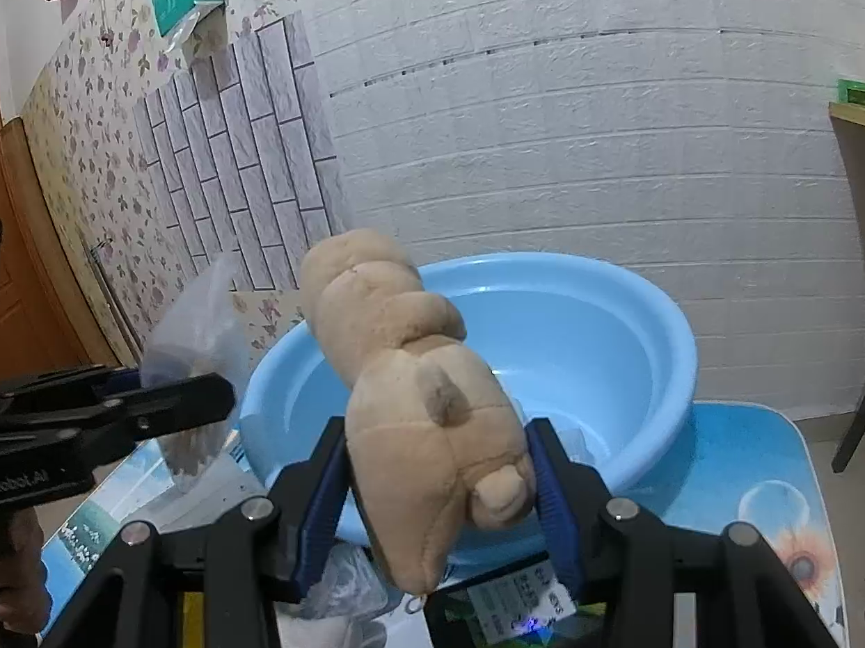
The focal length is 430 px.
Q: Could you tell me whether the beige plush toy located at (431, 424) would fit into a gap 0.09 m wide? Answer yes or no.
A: Yes
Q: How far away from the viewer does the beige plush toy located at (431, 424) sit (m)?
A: 0.094 m
